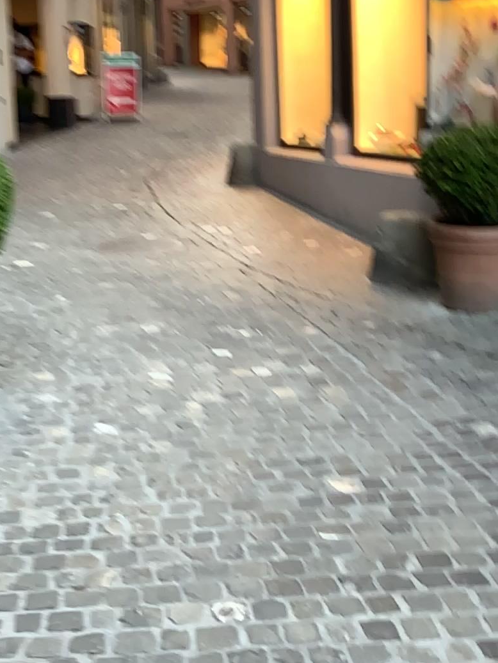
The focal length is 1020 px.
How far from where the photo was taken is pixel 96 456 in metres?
3.56

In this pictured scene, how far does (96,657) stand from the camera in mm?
2352

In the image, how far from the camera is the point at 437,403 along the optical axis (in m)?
4.04

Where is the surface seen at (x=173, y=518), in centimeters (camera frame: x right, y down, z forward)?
(-23, 57, 311)

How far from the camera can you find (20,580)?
2697 millimetres

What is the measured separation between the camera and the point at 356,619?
2543 mm

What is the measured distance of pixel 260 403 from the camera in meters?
4.03

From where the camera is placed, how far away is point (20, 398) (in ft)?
13.3

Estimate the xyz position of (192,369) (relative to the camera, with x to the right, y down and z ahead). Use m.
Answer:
(-0.24, 0.17, 4.38)

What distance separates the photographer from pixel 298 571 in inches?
110

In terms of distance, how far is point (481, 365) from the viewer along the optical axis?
176 inches
